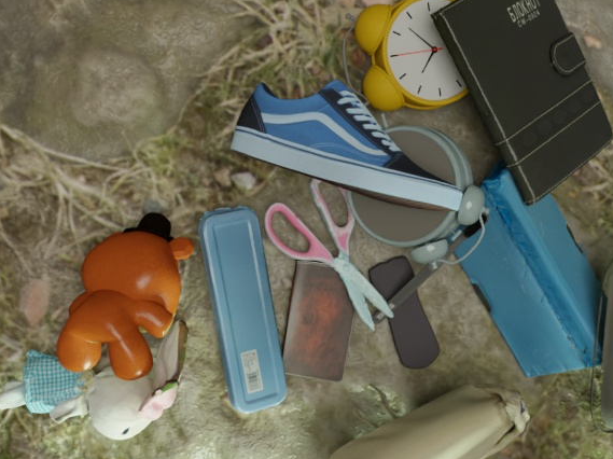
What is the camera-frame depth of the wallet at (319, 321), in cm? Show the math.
Opposite edges: (330, 266), (310, 379)
Real size across the view ≈ 12.0 cm
Size in pixels = √((330 - 310)² + (379 - 266)²) = 115 px
Focal length ≈ 990 px
Depth = focal length × real size / size in pixels = 990 × 12.0 / 115 = 103.3 cm
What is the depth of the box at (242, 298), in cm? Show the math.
Opposite edges: (224, 208), (261, 411)
Real size across the view ≈ 21.3 cm
Size in pixels = √((261 - 224)² + (411 - 208)²) = 206 px
Depth = focal length × real size / size in pixels = 990 × 21.3 / 206 = 102.4 cm
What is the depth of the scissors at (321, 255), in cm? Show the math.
Opposite edges: (279, 202), (390, 317)
Real size across the view ≈ 16.5 cm
Size in pixels = √((390 - 279)² + (317 - 202)²) = 160 px
Depth = focal length × real size / size in pixels = 990 × 16.5 / 160 = 102.1 cm
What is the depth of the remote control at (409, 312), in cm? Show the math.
Opposite edges: (386, 260), (426, 367)
Real size across the view ≈ 12.3 cm
Size in pixels = √((426 - 386)² + (367 - 260)²) = 114 px
Depth = focal length × real size / size in pixels = 990 × 12.3 / 114 = 106.8 cm
